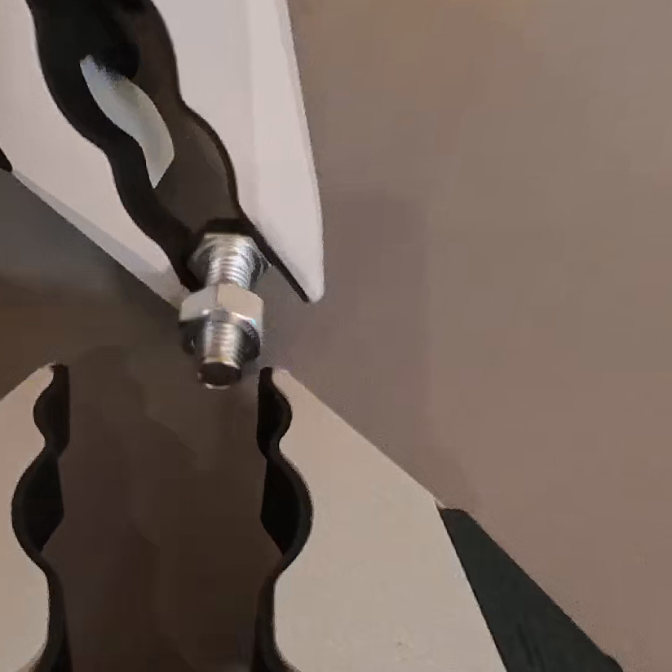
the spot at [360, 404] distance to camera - 0.167 metres
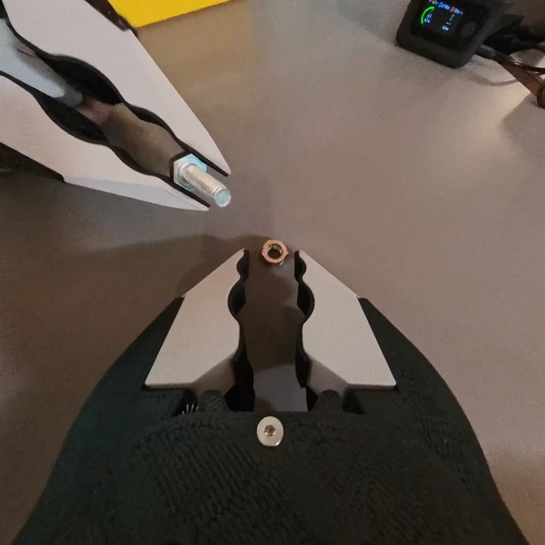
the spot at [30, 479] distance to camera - 0.114 metres
